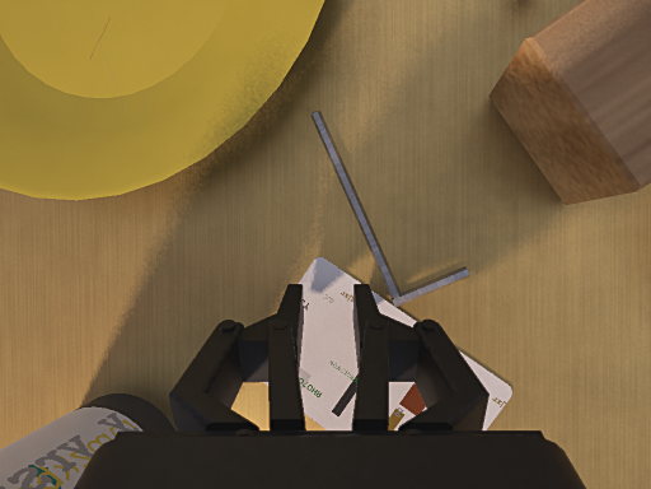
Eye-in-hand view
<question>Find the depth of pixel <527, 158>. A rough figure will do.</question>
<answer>approx. 150 millimeters</answer>
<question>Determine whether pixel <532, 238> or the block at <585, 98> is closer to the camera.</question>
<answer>the block at <585, 98></answer>
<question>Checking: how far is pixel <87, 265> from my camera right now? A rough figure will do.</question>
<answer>approx. 180 millimeters</answer>
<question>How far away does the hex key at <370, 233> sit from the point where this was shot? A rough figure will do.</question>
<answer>approx. 156 millimeters</answer>
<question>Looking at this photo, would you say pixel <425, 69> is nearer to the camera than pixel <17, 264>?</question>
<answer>yep</answer>
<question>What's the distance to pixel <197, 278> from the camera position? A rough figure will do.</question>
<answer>approx. 172 millimeters</answer>
